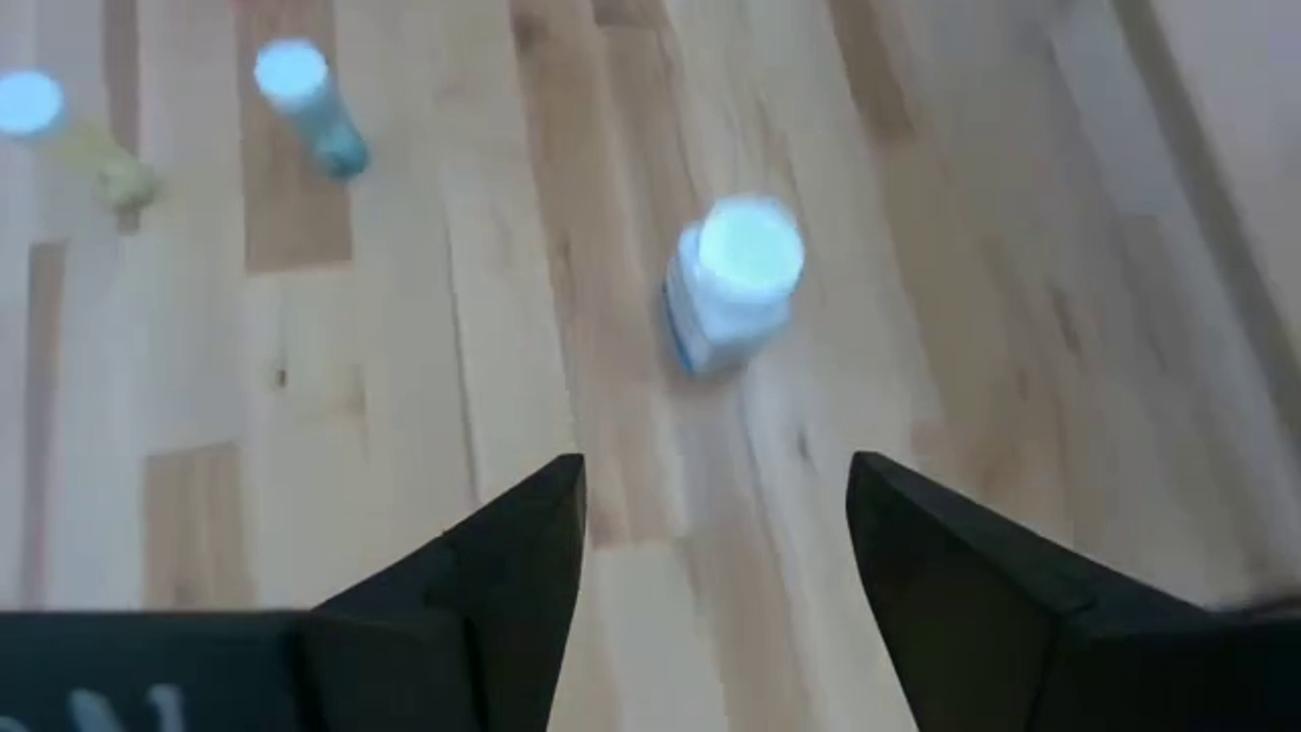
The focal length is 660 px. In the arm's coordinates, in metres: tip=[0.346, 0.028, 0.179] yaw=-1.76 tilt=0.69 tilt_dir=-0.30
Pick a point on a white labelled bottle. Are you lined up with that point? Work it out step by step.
White labelled bottle: at (728, 281)
Spot straight below the gripper: (641, 550)
Gap right in the picture ≈ 0.022 m
Gap up in the picture ≈ 0.085 m
Picture right, in the arm's axes = (cos(yaw), sin(yaw)) = (cos(-1.76), sin(-1.76)) = (-0.188, -0.982)
Picture up, in the arm's axes = (-sin(yaw), cos(yaw)) = (0.982, -0.188)
Move = gap right * picture right + gap up * picture up = 0.022 * (-0.188, -0.982) + 0.085 * (0.982, -0.188) = (0.079, -0.038) m
New position = tip + move = (0.346, 0.028) + (0.079, -0.038) = (0.425, -0.010) m
Distance to move = sqrt(0.079^2 + (-0.038)^2) = 0.088 m
Lined up (within 0.02 m)? 0.088 >= 0.02, so no
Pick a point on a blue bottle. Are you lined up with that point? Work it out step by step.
Blue bottle: at (310, 102)
Spot straight below the gripper: (641, 550)
Gap right in the picture ≈ -0.139 m
Gap up in the picture ≈ 0.164 m
Picture right, in the arm's axes = (cos(yaw), sin(yaw)) = (cos(-1.76), sin(-1.76)) = (-0.188, -0.982)
Picture up, in the arm's axes = (-sin(yaw), cos(yaw)) = (0.982, -0.188)
Move = gap right * picture right + gap up * picture up = -0.139 * (-0.188, -0.982) + 0.164 * (0.982, -0.188) = (0.187, 0.106) m
New position = tip + move = (0.346, 0.028) + (0.187, 0.106) = (0.533, 0.134) m
Distance to move = sqrt(0.187^2 + 0.106^2) = 0.215 m
Lined up (within 0.02 m)? 0.215 >= 0.02, so no
